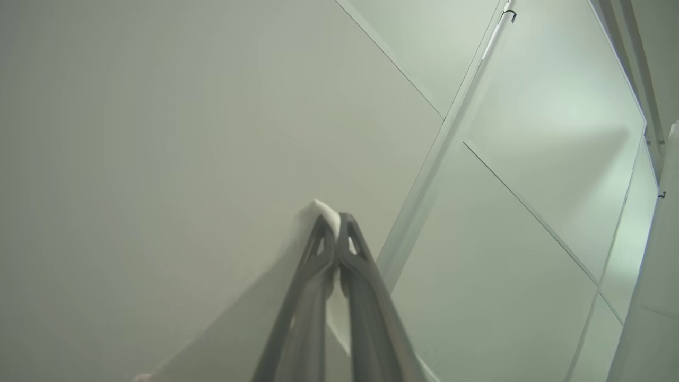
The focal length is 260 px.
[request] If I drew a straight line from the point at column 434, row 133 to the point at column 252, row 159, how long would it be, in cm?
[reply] 37.1 centimetres
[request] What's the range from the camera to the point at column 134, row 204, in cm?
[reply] 30.8 centimetres
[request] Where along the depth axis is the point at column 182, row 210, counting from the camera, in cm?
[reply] 33.3 centimetres
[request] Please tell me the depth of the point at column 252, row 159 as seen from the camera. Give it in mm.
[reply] 364 millimetres
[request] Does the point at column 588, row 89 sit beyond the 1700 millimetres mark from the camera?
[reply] no
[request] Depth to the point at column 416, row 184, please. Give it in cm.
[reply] 50.8 centimetres
